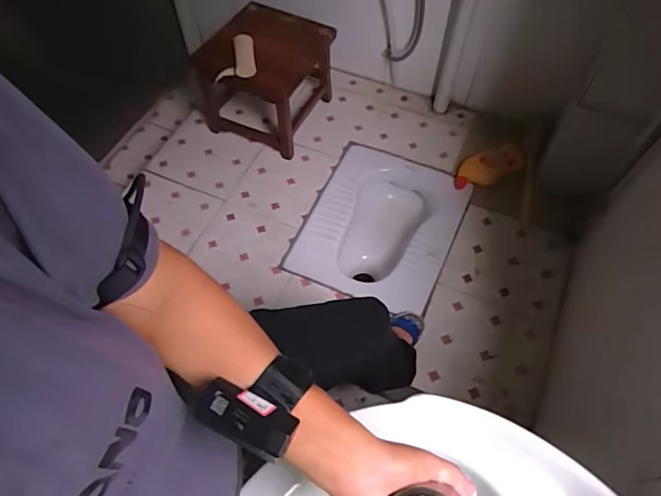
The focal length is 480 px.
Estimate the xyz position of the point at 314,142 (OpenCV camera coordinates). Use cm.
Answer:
(-5.2, -33.9, 155.0)

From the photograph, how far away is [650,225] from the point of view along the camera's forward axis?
1.31 metres

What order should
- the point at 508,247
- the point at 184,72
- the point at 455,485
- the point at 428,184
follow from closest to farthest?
the point at 455,485 < the point at 508,247 < the point at 428,184 < the point at 184,72

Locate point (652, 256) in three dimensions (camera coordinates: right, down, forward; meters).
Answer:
(0.874, 0.024, 1.305)

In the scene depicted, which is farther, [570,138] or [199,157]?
[199,157]

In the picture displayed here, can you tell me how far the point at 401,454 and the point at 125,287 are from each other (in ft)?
0.80

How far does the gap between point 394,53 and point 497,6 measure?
1.150ft

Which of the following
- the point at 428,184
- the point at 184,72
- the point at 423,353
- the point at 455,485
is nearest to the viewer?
the point at 455,485

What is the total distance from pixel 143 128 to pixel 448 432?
1.60 meters

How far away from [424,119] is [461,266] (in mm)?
549

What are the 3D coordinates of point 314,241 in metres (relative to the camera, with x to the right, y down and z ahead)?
(-0.046, -0.018, 1.388)

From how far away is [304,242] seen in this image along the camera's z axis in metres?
1.39

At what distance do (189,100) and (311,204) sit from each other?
750 mm

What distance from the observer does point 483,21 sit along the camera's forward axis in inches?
52.74

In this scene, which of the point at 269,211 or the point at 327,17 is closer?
the point at 269,211

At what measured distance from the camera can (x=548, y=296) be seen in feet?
4.24

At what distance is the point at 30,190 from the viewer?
228 millimetres

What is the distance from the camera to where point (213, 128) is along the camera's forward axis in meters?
1.55

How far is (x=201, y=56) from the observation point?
55.29 inches

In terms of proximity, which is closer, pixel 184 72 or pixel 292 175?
pixel 292 175

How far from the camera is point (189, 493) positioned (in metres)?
0.37

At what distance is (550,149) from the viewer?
4.487ft

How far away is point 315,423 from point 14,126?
0.888ft
